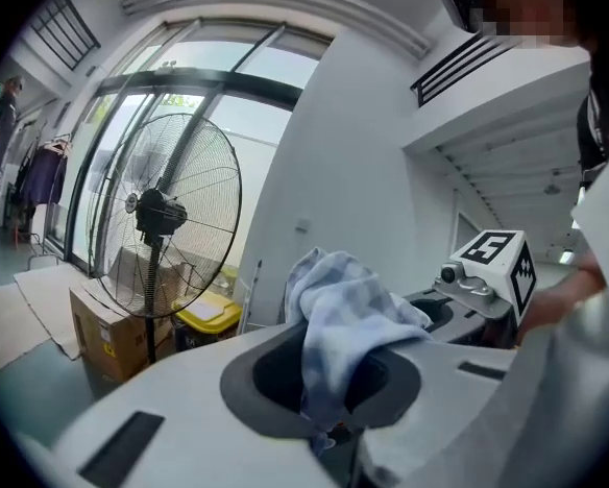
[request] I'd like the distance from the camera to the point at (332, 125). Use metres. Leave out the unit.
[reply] 1.194
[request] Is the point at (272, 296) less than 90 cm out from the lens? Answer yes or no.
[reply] No.
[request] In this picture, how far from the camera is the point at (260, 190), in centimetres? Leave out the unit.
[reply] 138.9
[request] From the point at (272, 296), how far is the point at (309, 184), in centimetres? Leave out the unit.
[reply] 91.1
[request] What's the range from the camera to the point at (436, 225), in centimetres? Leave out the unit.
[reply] 152.4
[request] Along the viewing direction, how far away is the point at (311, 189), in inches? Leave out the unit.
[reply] 46.7
